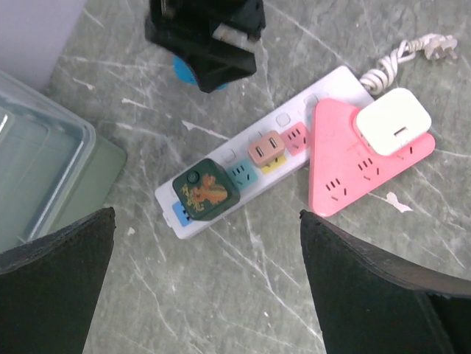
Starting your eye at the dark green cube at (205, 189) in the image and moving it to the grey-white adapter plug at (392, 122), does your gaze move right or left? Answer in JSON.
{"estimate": "right"}
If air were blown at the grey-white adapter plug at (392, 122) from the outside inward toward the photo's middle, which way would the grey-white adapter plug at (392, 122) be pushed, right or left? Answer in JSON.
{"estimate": "left"}
